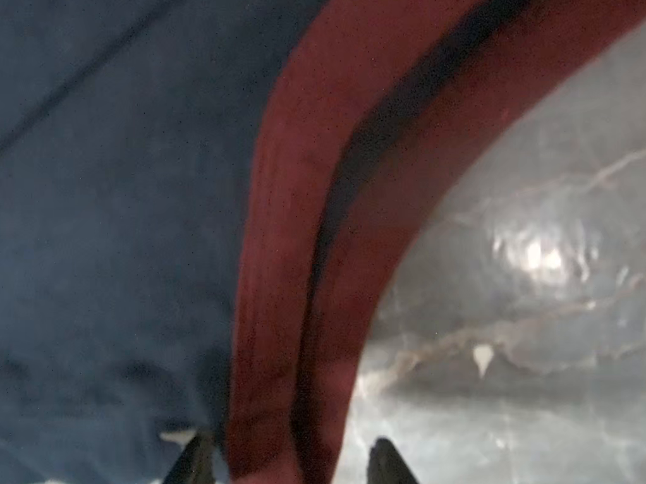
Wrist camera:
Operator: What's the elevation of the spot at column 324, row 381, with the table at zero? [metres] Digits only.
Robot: 0.000
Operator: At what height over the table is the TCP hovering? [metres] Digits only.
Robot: 0.016
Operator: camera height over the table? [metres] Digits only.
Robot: 0.087
